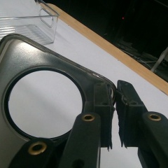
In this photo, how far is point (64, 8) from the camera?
1.484 m

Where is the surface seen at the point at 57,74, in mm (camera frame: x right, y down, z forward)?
(-52, -19, 317)

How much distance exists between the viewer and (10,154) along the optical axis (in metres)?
0.092

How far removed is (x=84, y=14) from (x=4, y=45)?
1608 millimetres

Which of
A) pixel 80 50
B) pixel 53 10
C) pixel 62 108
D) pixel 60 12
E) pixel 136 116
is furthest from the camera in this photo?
pixel 60 12

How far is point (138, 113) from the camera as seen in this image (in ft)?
0.232

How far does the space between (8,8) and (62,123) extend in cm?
38.9

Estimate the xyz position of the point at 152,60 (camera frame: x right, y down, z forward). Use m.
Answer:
(0.931, -0.320, 1.991)

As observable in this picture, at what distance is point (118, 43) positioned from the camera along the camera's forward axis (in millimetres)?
2055

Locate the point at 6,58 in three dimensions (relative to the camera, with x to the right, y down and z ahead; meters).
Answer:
(-0.039, -0.013, 0.081)

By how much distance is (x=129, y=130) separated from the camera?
75 mm

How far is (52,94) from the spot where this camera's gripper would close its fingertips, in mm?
183

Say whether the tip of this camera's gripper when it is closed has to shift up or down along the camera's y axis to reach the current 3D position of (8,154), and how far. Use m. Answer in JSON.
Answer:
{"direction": "down", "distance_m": 0.034}

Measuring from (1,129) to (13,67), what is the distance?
0.117ft

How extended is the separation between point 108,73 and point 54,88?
0.140m

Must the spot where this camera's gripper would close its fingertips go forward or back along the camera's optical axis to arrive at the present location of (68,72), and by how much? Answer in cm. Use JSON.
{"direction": "back", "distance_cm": 2.4}

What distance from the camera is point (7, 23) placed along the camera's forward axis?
1.016ft

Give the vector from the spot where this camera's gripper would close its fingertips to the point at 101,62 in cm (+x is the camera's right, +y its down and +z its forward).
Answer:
(2.7, -6.2, 28.1)

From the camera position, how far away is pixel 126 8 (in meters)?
1.361

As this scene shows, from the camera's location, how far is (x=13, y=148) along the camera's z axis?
3.62 inches

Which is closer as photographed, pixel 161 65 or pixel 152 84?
pixel 152 84

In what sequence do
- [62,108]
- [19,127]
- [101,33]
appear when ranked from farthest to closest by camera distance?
[101,33], [62,108], [19,127]

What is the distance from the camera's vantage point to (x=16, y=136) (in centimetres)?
9.2

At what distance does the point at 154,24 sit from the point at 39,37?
5.911 ft

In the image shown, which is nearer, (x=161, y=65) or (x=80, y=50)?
(x=80, y=50)

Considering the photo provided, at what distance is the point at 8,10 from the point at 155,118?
0.495 metres

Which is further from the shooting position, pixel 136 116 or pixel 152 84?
pixel 152 84
